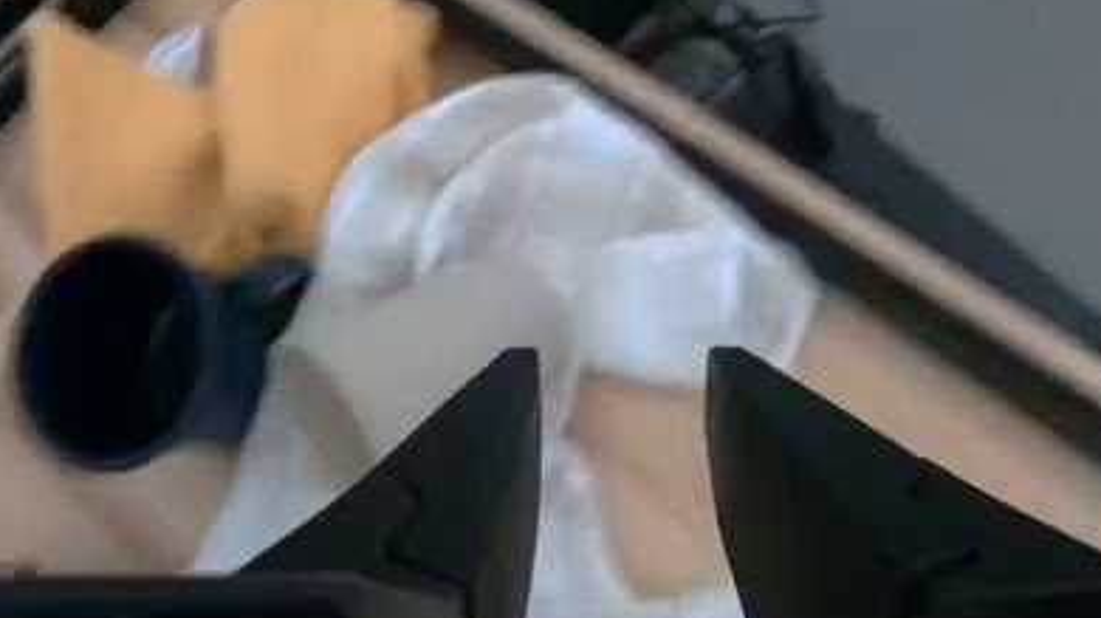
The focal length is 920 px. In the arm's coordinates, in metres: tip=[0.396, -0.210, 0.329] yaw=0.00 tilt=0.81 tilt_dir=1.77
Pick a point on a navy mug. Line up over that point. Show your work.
Navy mug: at (117, 359)
Spot straight below the gripper: (723, 576)
Gap right in the picture ~ -0.272 m
Gap up in the picture ~ 0.094 m
Picture right, in the arm's axes = (cos(yaw), sin(yaw)) = (cos(0.00), sin(0.00)) = (1.000, 0.000)
Picture up, in the arm's axes = (-sin(yaw), cos(yaw)) = (0.000, 1.000)
Move = gap right * picture right + gap up * picture up = -0.272 * (1.000, 0.000) + 0.094 * (0.000, 1.000) = (-0.272, 0.094) m
Goal = tip + move = (0.396, -0.210) + (-0.272, 0.094) = (0.124, -0.116) m
Distance to move = sqrt((-0.272)**2 + 0.094**2) = 0.288 m
Already lined up (within 0.02 m)? 0.288 >= 0.02, so no
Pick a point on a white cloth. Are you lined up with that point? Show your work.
White cloth: at (557, 249)
Spot straight below the gripper: (723, 576)
Gap right in the picture ~ -0.067 m
Gap up in the picture ~ 0.148 m
Picture right, in the arm's axes = (cos(yaw), sin(yaw)) = (cos(0.00), sin(0.00)) = (1.000, 0.000)
Picture up, in the arm's axes = (-sin(yaw), cos(yaw)) = (0.000, 1.000)
Move = gap right * picture right + gap up * picture up = -0.067 * (1.000, 0.000) + 0.148 * (0.000, 1.000) = (-0.067, 0.148) m
Goal = tip + move = (0.396, -0.210) + (-0.067, 0.148) = (0.329, -0.062) m
Distance to move = sqrt((-0.067)**2 + 0.148**2) = 0.162 m
Lined up (within 0.02 m)? 0.162 >= 0.02, so no
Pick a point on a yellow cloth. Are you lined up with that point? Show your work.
Yellow cloth: at (230, 108)
Spot straight below the gripper: (723, 576)
Gap right in the picture ~ -0.233 m
Gap up in the picture ~ 0.227 m
Picture right, in the arm's axes = (cos(yaw), sin(yaw)) = (cos(0.00), sin(0.00)) = (1.000, 0.000)
Picture up, in the arm's axes = (-sin(yaw), cos(yaw)) = (0.000, 1.000)
Move = gap right * picture right + gap up * picture up = -0.233 * (1.000, 0.000) + 0.227 * (0.000, 1.000) = (-0.233, 0.227) m
Goal = tip + move = (0.396, -0.210) + (-0.233, 0.227) = (0.163, 0.017) m
Distance to move = sqrt((-0.233)**2 + 0.227**2) = 0.325 m
Lined up (within 0.02 m)? 0.325 >= 0.02, so no
